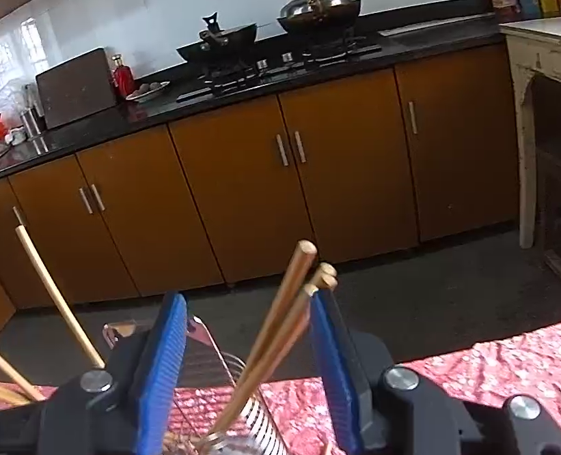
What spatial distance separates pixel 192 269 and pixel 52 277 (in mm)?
654

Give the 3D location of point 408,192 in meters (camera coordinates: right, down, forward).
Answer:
(0.437, -0.114, 1.379)

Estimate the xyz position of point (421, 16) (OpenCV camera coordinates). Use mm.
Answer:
(617, -879, 1551)

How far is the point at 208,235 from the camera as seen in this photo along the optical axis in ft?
4.876

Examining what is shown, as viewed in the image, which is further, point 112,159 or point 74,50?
point 74,50

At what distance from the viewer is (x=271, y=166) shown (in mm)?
1349

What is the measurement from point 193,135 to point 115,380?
129.1 centimetres

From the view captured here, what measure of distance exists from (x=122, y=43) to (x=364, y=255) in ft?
4.541

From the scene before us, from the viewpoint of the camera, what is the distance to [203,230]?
4.852 feet

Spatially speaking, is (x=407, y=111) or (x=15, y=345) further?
(x=15, y=345)

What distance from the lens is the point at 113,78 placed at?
1.704m

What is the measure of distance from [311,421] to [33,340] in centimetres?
166.1

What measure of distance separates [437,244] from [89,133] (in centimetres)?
136.9

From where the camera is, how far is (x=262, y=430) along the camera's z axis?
0.849 feet

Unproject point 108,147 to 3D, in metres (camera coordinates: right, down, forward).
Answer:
(-0.584, -0.269, 1.328)

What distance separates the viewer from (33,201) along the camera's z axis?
4.742ft

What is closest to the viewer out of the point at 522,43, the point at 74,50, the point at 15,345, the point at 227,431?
the point at 227,431

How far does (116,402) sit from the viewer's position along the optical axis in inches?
2.91

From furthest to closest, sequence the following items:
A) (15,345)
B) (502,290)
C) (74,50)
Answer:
(74,50)
(15,345)
(502,290)

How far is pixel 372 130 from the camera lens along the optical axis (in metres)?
1.275

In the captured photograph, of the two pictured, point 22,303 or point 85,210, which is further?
point 22,303

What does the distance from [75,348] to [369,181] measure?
1274 mm

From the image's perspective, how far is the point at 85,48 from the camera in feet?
5.513
